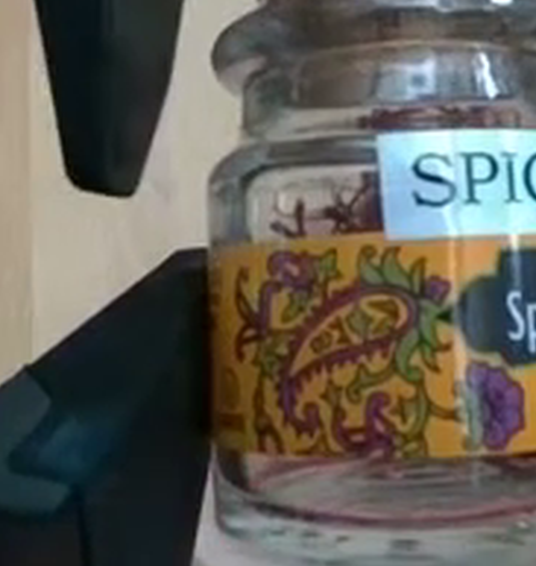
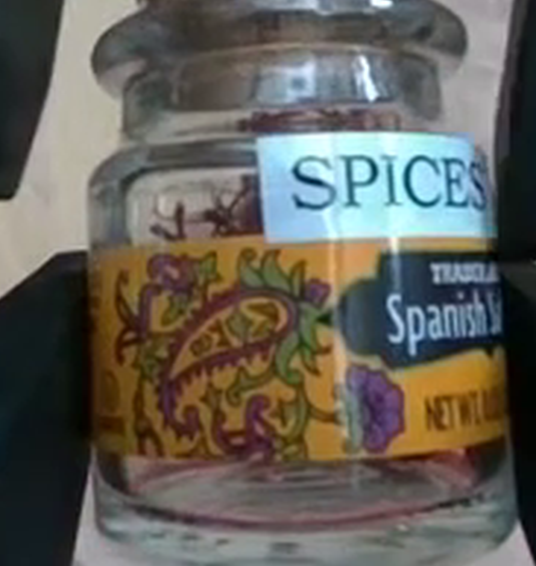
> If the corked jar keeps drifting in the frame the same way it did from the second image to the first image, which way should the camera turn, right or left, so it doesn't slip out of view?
Right.
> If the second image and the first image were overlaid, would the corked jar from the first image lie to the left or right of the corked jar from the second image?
Right.
